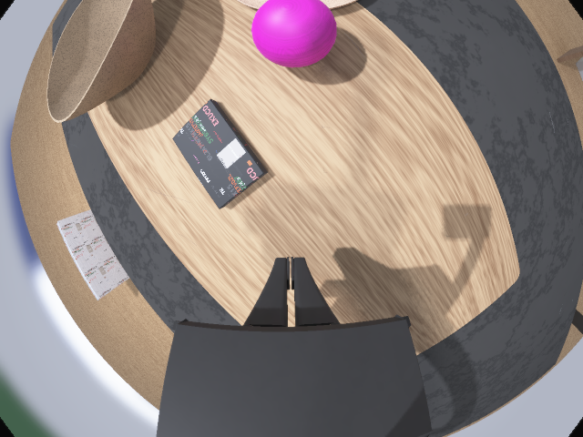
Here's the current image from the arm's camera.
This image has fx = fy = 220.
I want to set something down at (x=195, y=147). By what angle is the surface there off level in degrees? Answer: 0 deg
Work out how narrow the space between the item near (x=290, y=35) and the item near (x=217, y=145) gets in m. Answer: 0.057 meters
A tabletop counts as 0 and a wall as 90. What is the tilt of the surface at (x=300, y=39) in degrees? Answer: 49 deg
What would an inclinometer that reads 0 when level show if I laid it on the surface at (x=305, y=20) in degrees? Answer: 30 deg
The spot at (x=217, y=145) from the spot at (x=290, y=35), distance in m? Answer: 0.102 meters
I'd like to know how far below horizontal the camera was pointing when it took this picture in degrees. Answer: 72 deg
